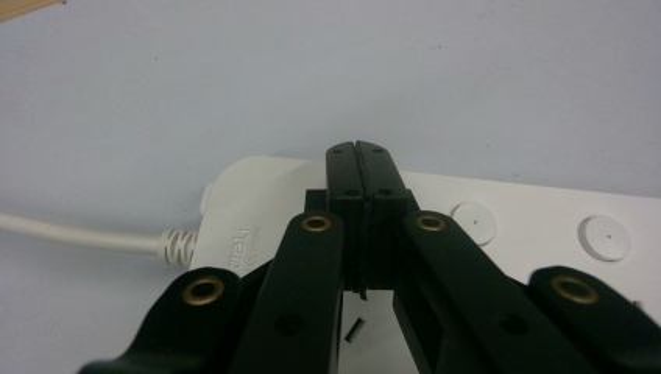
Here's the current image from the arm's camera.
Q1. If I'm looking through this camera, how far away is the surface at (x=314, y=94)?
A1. 17.0 cm

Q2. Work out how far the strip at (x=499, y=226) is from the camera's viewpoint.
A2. 11.2 cm

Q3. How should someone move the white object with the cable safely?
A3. Lift it by its plastic body rather than pulling on the cable, and keep it dry.

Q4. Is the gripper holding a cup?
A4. No, the gripper's fingers are closed with no cup between them.

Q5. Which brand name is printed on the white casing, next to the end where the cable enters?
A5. deli

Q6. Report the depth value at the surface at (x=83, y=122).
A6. 16.5 cm

